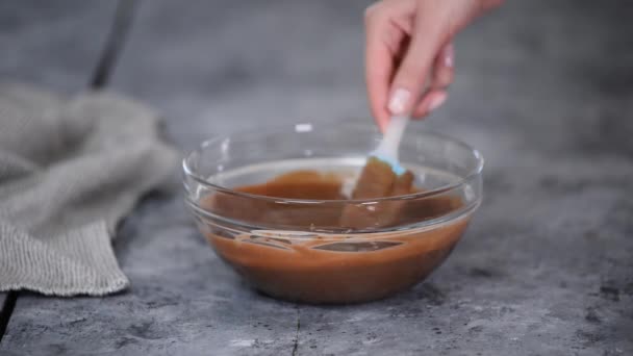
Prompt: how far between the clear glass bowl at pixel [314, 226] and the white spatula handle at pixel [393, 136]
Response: 12.4 cm

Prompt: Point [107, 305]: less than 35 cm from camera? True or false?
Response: false

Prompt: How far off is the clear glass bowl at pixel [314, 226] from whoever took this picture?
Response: 74.1 cm

